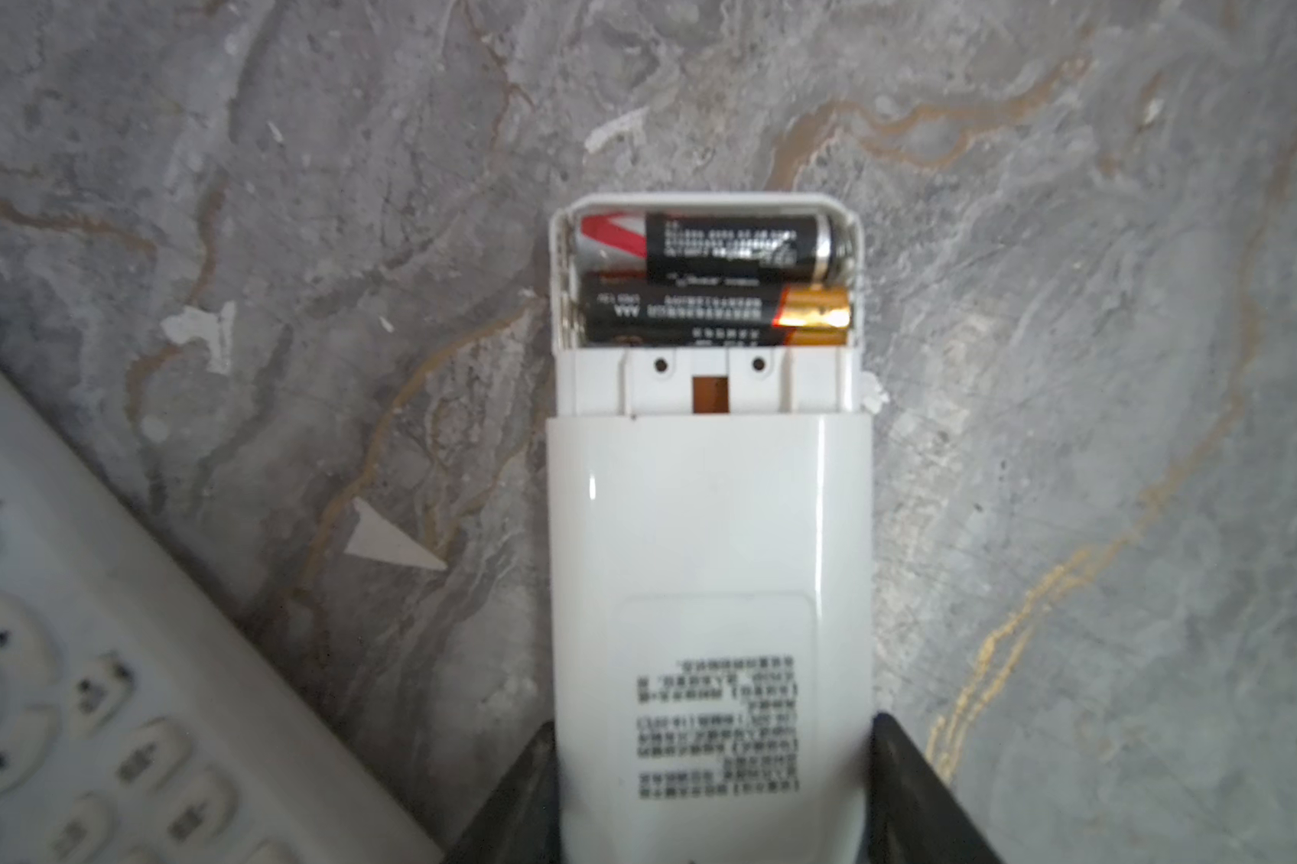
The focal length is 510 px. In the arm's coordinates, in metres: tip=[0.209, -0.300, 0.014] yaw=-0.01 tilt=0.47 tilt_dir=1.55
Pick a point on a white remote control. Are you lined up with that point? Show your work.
White remote control: pixel (710, 538)
Where the gripper would land: (709, 753)
Gap right in the picture ≈ 0.001 m
Gap up in the picture ≈ 0.039 m
Picture right, in the arm's axes = (cos(yaw), sin(yaw)) = (cos(-0.01), sin(-0.01)) = (1.000, -0.010)
Picture up, in the arm's axes = (-sin(yaw), cos(yaw)) = (0.010, 1.000)
Move = gap right × picture right + gap up × picture up = 0.001 × (1.000, -0.010) + 0.039 × (0.010, 1.000) = (0.001, 0.039) m
Goal = tip + move = (0.209, -0.300) + (0.001, 0.039) = (0.210, -0.261) m
Length of the move = √(0.001² + 0.039²) = 0.039 m
Lined up (within 0.02 m)? 0.039 ≥ 0.02, so no
